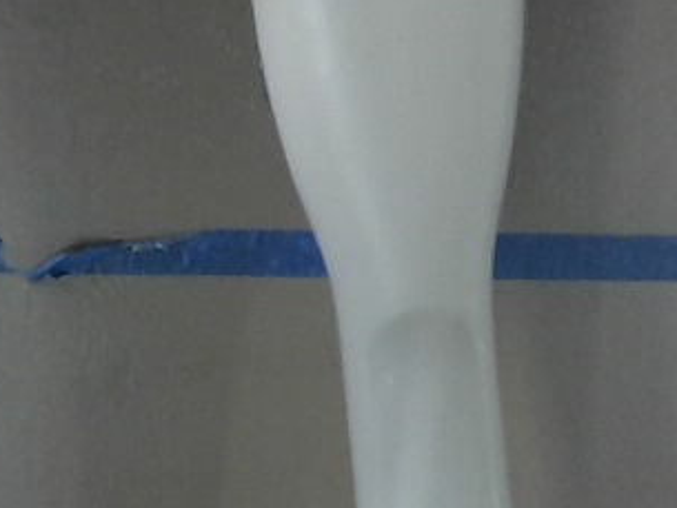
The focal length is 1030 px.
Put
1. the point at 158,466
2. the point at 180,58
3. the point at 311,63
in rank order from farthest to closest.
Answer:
the point at 158,466, the point at 180,58, the point at 311,63

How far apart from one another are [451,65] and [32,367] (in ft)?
0.367

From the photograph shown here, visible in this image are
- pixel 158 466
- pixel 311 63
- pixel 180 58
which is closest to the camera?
pixel 311 63

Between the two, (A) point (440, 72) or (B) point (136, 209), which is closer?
(A) point (440, 72)

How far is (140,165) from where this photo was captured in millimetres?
196

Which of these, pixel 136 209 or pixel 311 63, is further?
pixel 136 209

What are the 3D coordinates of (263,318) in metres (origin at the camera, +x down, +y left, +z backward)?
(0.013, 0.015, -0.208)

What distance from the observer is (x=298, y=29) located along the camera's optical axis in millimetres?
142

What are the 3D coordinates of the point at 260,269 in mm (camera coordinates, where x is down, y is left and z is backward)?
(3, 16, -205)

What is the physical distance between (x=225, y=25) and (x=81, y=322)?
66mm

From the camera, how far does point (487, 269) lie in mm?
153

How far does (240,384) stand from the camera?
21.3 centimetres

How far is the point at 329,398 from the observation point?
0.216 m

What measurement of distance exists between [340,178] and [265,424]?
0.085 metres

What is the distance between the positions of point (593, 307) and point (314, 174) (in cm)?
8.9

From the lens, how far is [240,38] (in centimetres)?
19.1

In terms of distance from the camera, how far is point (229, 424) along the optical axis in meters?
0.215

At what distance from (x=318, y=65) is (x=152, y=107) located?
2.34 inches

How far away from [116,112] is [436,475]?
92mm

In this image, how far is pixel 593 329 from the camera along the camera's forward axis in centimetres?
21.6

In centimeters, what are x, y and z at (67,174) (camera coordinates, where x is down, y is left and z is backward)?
(-1.5, 5.2, -19.5)

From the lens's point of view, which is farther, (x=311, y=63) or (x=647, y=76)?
(x=647, y=76)

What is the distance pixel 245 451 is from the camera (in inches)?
8.56
